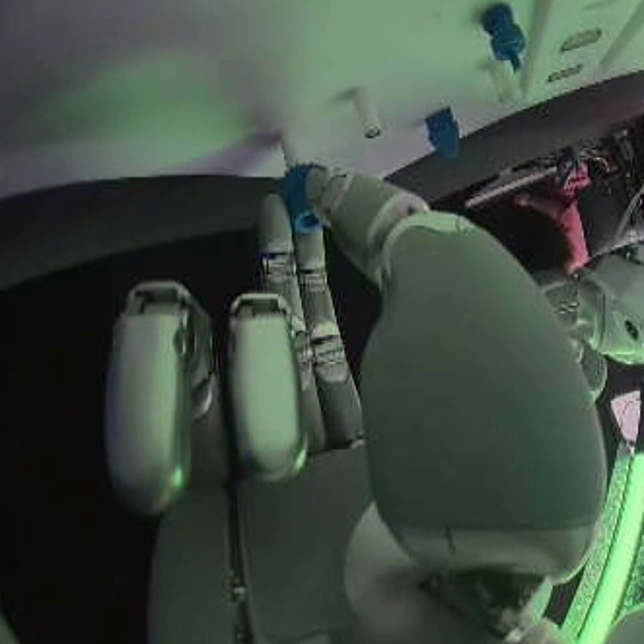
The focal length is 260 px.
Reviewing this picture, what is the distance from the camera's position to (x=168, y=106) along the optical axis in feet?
0.240

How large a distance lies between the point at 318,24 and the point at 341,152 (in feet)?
0.357

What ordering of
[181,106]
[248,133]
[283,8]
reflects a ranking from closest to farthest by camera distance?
[283,8], [181,106], [248,133]

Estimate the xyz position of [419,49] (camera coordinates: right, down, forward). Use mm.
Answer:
(37, -92, 81)

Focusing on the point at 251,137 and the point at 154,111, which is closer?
the point at 154,111

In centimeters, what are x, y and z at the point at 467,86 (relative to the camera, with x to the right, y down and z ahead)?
(8.4, -11.3, 11.5)

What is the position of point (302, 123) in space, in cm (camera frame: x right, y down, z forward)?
(-1.2, -7.9, 11.8)

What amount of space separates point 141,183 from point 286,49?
0.305 feet

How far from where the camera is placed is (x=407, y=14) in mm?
62

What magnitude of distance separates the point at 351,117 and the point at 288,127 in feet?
0.118

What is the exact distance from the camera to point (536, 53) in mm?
75

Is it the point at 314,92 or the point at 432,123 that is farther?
the point at 432,123

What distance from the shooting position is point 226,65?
68mm

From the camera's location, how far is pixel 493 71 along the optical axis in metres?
0.098

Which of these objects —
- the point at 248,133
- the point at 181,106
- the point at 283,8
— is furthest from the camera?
the point at 248,133

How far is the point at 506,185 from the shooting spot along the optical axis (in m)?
1.135

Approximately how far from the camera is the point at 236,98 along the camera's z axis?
85mm

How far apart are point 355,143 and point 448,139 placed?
0.065 meters

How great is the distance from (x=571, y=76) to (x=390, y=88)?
0.468 ft

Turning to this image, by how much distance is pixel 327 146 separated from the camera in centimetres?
15.2

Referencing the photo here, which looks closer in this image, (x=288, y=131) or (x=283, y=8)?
(x=283, y=8)

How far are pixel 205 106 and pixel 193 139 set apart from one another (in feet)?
0.063

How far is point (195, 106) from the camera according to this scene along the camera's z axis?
0.261ft
